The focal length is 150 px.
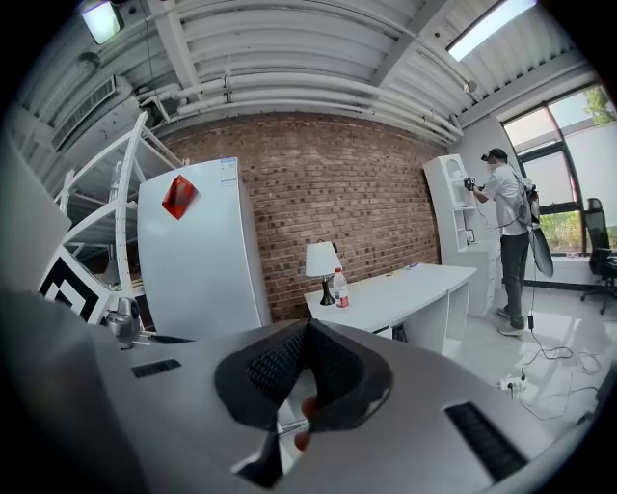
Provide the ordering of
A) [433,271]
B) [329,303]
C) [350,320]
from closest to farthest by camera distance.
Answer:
[350,320] → [329,303] → [433,271]

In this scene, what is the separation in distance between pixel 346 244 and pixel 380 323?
781mm

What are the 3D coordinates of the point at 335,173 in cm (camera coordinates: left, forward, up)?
(-24.5, 123.3, 65.6)

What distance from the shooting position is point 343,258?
121.7 centimetres

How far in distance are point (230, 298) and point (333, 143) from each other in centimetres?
151.4

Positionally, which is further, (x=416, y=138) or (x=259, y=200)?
(x=416, y=138)

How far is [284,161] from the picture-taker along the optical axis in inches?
45.01

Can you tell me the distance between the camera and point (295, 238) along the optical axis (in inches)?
45.03

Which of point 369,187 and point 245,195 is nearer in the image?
point 245,195

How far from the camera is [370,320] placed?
1.786ft

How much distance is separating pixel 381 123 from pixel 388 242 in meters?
1.519

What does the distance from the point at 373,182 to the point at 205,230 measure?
4.739ft

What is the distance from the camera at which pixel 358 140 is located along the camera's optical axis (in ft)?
4.303

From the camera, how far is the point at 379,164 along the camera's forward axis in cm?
134.6

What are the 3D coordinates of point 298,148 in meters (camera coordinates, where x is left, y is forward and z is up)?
(0.087, 1.172, 0.878)

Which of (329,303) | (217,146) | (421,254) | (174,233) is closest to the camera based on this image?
(174,233)

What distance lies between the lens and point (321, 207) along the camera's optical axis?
3.921 feet

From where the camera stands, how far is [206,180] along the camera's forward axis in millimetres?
478

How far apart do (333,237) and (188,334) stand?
1.121 metres

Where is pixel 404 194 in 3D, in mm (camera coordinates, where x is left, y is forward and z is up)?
(-1068, 1398, 566)

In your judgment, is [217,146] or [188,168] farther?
[217,146]

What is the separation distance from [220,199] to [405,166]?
6.335ft

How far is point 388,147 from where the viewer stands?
1.395 metres
